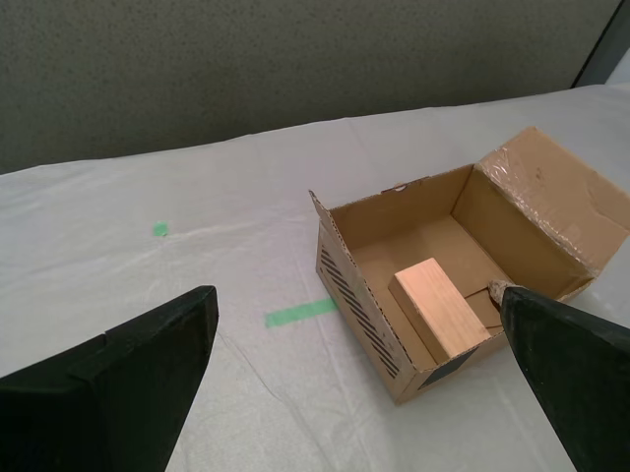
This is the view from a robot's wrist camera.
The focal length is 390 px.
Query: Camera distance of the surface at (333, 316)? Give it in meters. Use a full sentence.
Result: The surface at (333, 316) is at a depth of 0.401 meters.
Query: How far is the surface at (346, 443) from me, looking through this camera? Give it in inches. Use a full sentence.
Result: In camera coordinates, the surface at (346, 443) has a depth of 12.8 inches.
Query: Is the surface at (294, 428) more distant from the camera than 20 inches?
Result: no
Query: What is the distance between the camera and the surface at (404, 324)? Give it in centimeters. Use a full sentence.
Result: The estimated depth of the surface at (404, 324) from the camera is 39.1 centimeters.
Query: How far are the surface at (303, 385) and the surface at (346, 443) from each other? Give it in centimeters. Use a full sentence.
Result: In the real scene, the surface at (303, 385) and the surface at (346, 443) are separated by 6.1 centimeters, point to point.
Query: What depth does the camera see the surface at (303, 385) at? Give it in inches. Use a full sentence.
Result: Along the camera's viewing axis, the surface at (303, 385) is 13.9 inches out.
